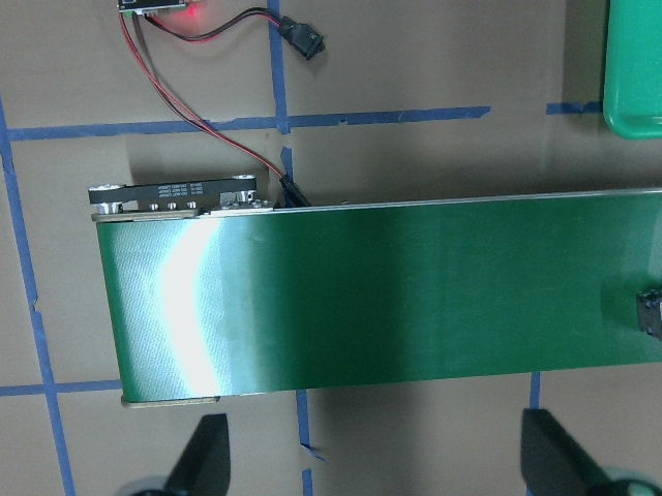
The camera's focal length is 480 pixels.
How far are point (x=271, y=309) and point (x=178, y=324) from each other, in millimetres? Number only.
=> 74
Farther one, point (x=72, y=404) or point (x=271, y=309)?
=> point (x=72, y=404)
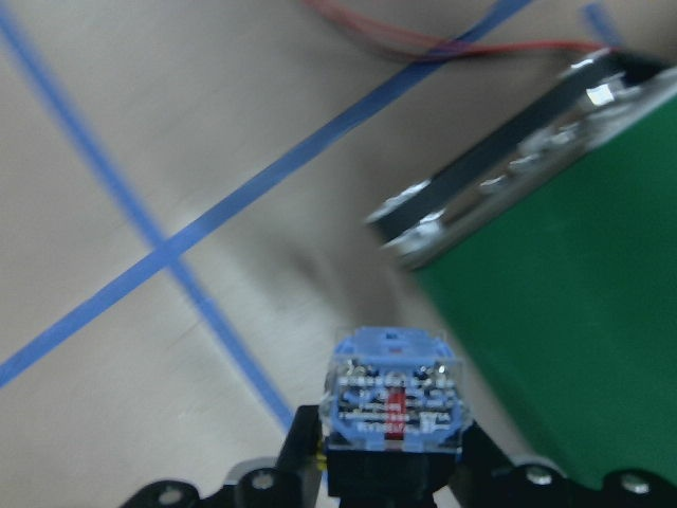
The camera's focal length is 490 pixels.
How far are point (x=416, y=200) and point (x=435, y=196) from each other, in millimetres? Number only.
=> 8
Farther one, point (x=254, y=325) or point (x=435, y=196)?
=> point (x=254, y=325)
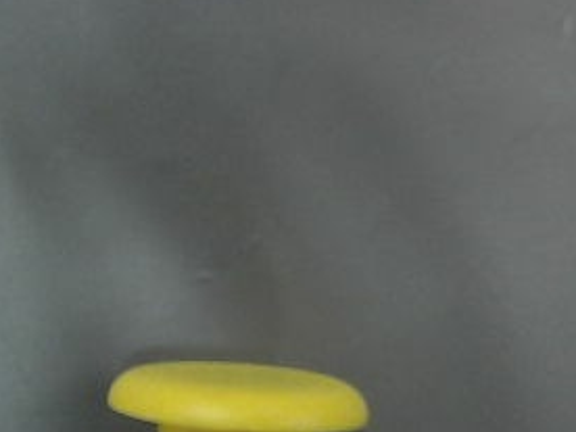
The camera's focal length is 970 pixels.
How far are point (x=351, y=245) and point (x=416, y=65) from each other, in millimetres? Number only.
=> 33
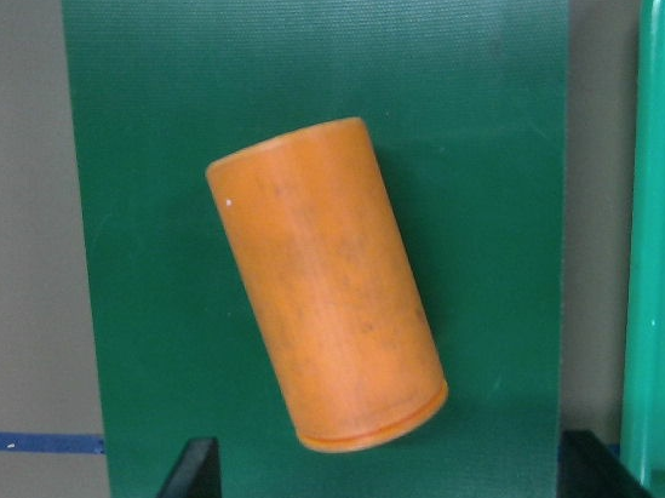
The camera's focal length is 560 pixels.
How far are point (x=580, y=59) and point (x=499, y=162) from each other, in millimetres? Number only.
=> 88
